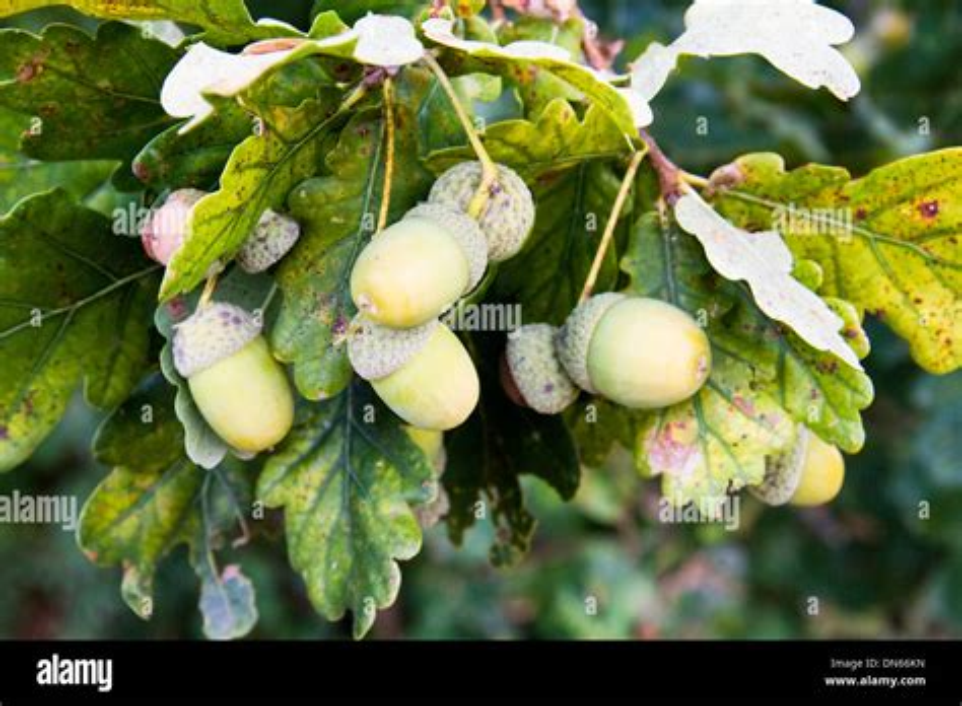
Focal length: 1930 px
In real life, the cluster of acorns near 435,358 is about 12.6 centimetres long.
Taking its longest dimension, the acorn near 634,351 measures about 2.7 centimetres.
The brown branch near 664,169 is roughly 0.4 centimetres across.
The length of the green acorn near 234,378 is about 2.7 centimetres.
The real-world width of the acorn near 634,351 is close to 1.9 centimetres.
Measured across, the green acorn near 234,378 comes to 1.6 centimetres.
